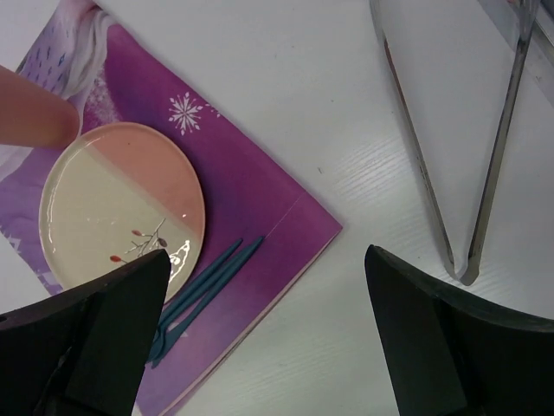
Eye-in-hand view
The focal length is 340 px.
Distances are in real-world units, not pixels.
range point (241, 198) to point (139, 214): 0.116m
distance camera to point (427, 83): 0.305m
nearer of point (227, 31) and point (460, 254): Point (460, 254)
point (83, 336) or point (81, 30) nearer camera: Point (83, 336)
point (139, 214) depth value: 0.363m
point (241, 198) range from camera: 0.337m
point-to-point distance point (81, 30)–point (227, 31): 0.175m
